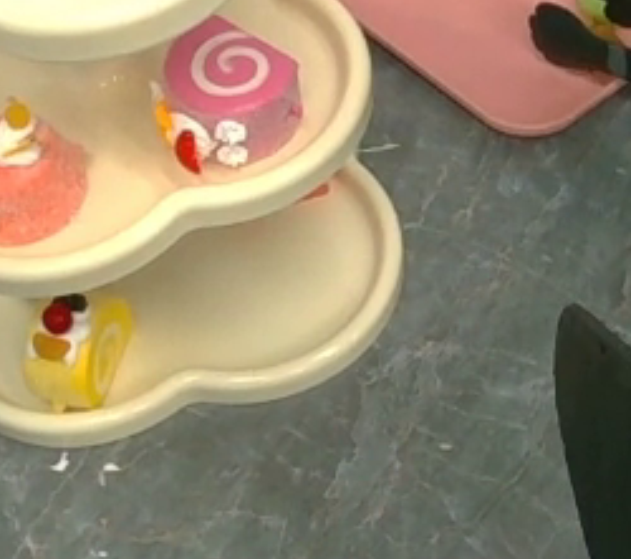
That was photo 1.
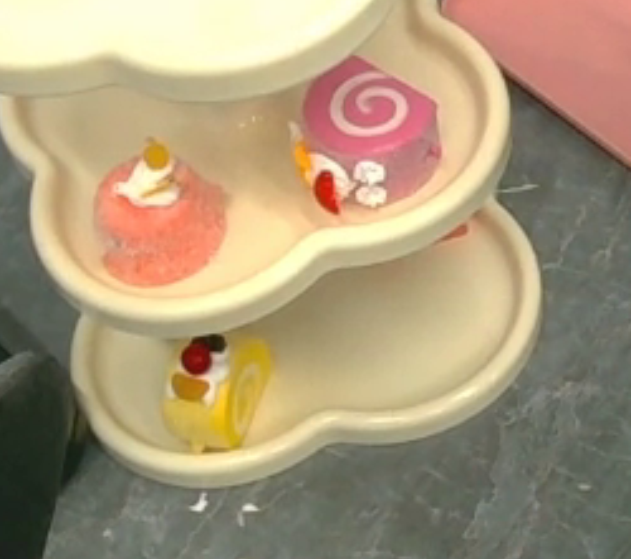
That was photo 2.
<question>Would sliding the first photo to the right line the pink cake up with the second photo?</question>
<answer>yes</answer>
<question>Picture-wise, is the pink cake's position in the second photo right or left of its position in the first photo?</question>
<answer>right</answer>
